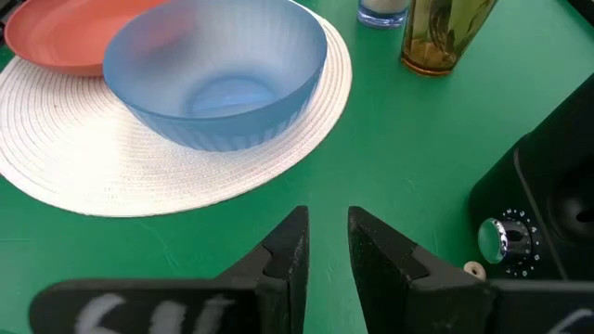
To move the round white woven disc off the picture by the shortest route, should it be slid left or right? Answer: left
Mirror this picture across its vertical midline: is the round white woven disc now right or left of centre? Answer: right
